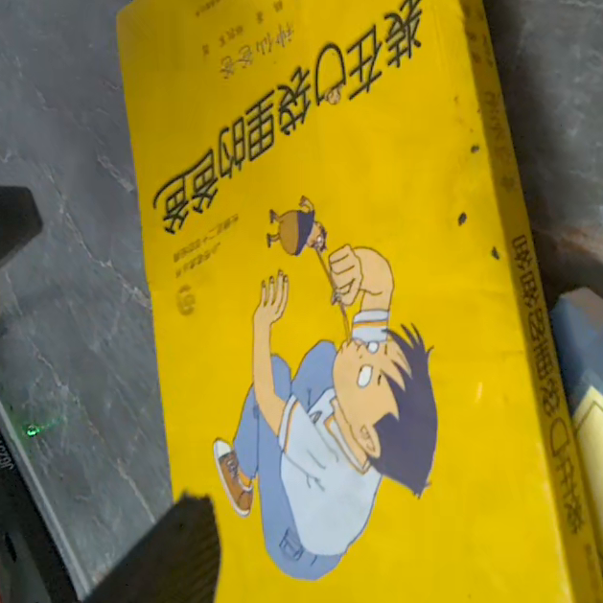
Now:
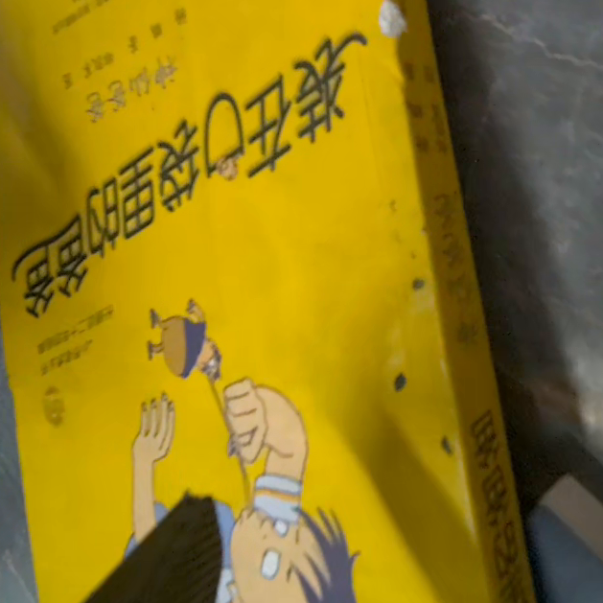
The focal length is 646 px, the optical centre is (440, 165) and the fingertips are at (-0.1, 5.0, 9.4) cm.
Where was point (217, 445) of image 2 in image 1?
[323, 299]
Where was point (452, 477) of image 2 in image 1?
[500, 274]
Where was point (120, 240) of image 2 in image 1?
[245, 162]
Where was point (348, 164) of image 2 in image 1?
[424, 77]
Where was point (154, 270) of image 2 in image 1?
[273, 180]
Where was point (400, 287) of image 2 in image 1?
[462, 153]
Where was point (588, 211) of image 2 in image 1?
[590, 105]
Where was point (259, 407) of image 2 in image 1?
[356, 264]
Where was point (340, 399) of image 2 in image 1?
[418, 241]
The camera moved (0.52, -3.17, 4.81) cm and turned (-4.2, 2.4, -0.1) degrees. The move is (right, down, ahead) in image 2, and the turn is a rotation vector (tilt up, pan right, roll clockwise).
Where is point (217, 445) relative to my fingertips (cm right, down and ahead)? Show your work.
Same point in image 1: (323, 299)
Lens distortion: small
Corrected for the turn = (323, 299) rotated by (4.2, -2.4, 0.1) degrees = (296, 251)
Disparity in y = 251 - 445 = -194 px
Pixels from centre = 251 - 165 = 86 px
Depth = (focal length × move down - pixels from centre × move ahead) / disparity = (646 × (-3.17) - 86 × 4.81) / (-194) = (-2047.82 - 413.66) / (-194) = -2461.48 / (-194) = 12.7 cm
Right of the camera ≈ -4.4 cm
Down from the camera ≈ 5.2 cm
From the fingertips = (right, down, depth) - fingertips = (-4.4, 5.2, 12.7) - (-0.1, 5.0, 9.4) = (-4.3, 0.2, 3.3) cm
Is that point where the fingertips would close? no
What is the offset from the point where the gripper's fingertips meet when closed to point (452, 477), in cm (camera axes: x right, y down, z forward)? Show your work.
Same point in image 1: (500, 274)
Lens distortion: small
Corrected for the turn = (500, 274) rotated by (4.2, -2.4, 0.1) degrees = (472, 226)
Disparity in y = 226 - 477 = -251 px
Pixels from centre = 226 - 165 = 61 px
Depth = (focal length × move down - pixels from centre × move ahead) / disparity = (646 × (-3.17) - 61 × 4.81) / (-251) = (-2047.82 - 293.41) / (-251) = -2341.23 / (-251) = 9.3 cm
Right of the camera ≈ 0.2 cm
Down from the camera ≈ 4.2 cm
From the fingertips = (right, down, depth) - fingertips = (0.2, 4.2, 9.3) - (-0.1, 5.0, 9.4) = (0.3, -0.8, -0.1) cm
Is that point where the fingertips would close? yes
